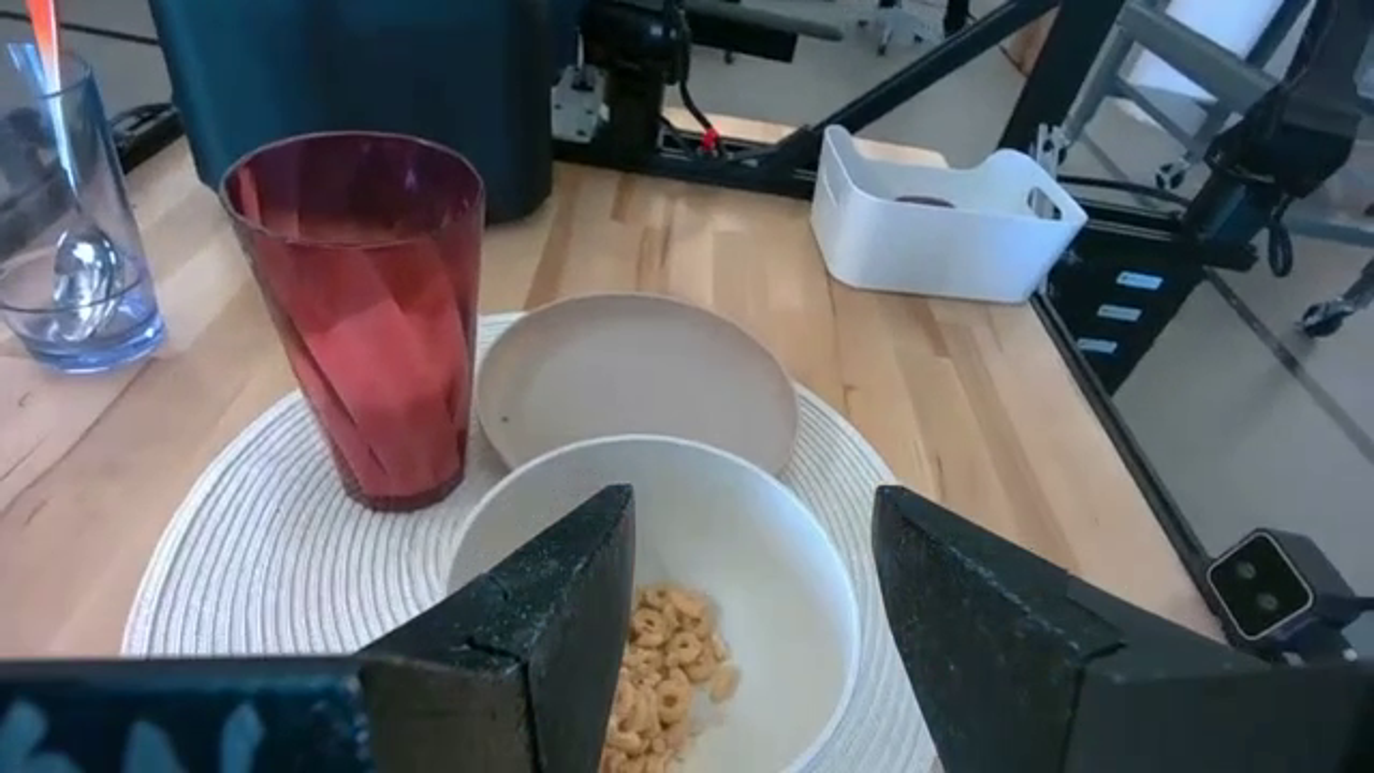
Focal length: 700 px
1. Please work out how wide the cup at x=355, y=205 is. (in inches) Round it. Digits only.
3
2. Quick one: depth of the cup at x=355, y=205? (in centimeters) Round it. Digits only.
30
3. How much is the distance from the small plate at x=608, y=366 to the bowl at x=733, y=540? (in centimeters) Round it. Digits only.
18
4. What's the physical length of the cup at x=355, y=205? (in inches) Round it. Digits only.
6
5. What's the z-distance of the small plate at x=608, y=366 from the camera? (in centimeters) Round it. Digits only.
44
